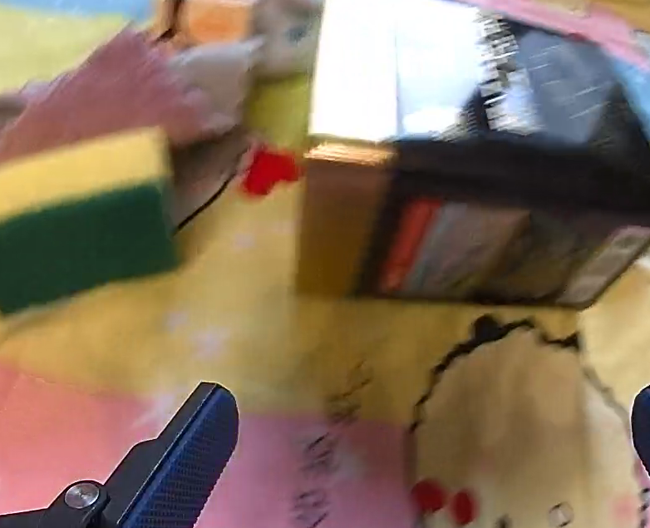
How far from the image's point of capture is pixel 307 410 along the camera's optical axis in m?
0.20

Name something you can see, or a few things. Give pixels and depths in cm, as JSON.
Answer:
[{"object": "black-and-gold box", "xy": [475, 189], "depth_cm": 16.0}, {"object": "yellow-and-green sponge", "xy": [64, 219], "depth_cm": 15.8}, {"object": "cartoon-print sheet", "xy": [27, 473], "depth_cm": 15.9}]

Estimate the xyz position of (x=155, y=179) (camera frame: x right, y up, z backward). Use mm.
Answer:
(-58, 27, -164)

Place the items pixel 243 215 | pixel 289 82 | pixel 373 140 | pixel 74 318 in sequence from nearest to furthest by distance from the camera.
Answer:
pixel 373 140, pixel 74 318, pixel 243 215, pixel 289 82

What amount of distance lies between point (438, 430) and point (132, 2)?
0.33 metres

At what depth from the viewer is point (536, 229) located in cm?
17.4

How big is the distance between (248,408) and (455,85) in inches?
5.71

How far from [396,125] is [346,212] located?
34mm

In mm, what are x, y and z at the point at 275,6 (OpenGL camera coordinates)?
(-30, 127, -234)

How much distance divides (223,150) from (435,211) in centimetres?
13.4

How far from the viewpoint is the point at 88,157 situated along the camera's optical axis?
0.532ft

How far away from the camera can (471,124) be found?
165 mm

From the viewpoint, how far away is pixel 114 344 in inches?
7.73

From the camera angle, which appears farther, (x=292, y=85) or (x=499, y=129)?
(x=292, y=85)

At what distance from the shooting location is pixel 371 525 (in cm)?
17.0

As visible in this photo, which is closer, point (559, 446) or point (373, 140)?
point (373, 140)

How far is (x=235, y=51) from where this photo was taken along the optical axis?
20.4 centimetres

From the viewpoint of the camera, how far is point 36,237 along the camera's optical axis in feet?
0.52
